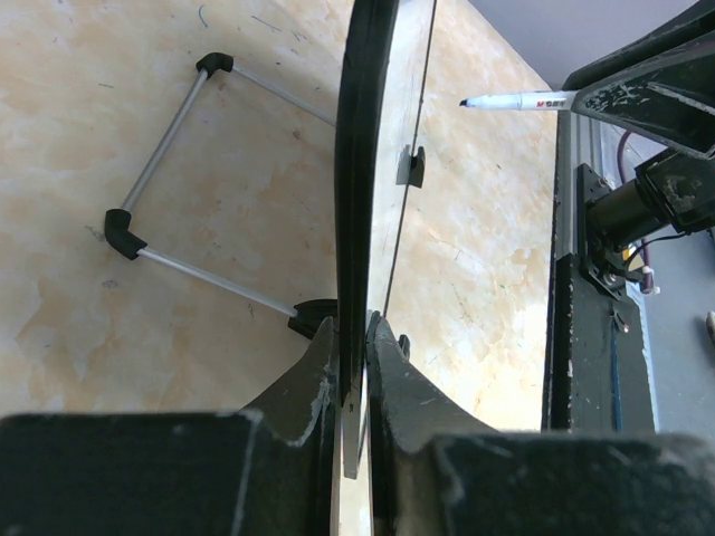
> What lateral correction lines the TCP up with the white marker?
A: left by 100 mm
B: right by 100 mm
B
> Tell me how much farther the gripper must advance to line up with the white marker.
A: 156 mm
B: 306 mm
A
